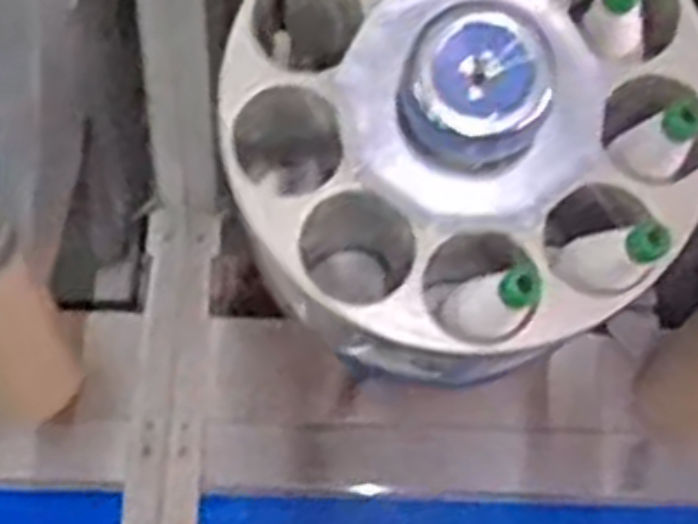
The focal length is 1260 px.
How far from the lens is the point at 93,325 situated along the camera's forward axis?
1301 mm

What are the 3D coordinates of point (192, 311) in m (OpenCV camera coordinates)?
(-0.153, 0.049, 1.238)

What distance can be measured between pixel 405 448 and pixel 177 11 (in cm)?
48.7

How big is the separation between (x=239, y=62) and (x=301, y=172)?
143 mm

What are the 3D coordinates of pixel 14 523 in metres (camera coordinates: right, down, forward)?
(-0.308, 0.241, 1.156)

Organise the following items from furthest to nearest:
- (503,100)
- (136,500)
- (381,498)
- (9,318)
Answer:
(381,498) > (136,500) > (9,318) > (503,100)

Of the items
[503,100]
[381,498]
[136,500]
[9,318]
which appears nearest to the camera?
[503,100]

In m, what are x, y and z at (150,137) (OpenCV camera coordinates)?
(-0.186, -0.117, 1.189)

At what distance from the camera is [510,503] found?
1.24 m

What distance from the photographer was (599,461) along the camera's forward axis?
125.3 centimetres

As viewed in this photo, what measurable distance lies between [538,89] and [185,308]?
0.69 meters

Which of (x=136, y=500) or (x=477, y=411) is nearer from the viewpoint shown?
(x=136, y=500)

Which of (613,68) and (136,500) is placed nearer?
(613,68)

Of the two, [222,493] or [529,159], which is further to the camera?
[222,493]

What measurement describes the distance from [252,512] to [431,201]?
69.0 cm

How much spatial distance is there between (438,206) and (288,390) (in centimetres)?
67.0

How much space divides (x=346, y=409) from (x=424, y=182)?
2.191 feet

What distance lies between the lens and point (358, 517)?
123.1 centimetres

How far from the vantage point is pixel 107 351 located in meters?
1.31

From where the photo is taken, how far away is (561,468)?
1259 millimetres

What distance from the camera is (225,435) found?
1254 millimetres

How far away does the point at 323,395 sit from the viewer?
1.26m

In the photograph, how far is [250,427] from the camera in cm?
126.0
